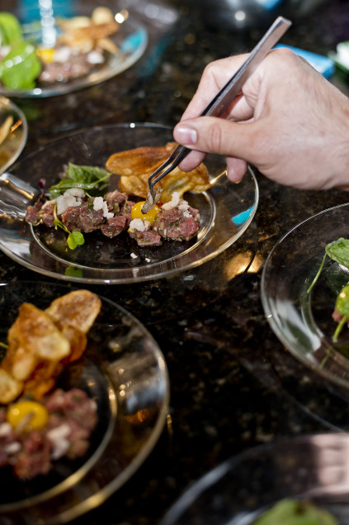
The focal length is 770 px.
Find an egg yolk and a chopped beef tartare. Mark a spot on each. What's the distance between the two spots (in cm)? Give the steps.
Egg yolk: at (27, 416), depth ≈ 44.6 cm
Chopped beef tartare: at (116, 216), depth ≈ 59.0 cm
Gap in the image plane ≈ 13.1 cm
Depth gap = 59.0 − 44.6 = 14.4 cm
Total distance = √(gap in the image plane² + depth gap²) = √(13.1² + 14.4²) = 19.5 cm
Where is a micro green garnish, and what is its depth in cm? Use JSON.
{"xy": [82, 180], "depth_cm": 61.2}
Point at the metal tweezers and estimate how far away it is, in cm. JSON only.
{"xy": [219, 102], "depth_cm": 53.0}
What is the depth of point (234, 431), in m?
0.463
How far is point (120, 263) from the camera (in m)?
0.557
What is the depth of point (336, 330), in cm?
49.4
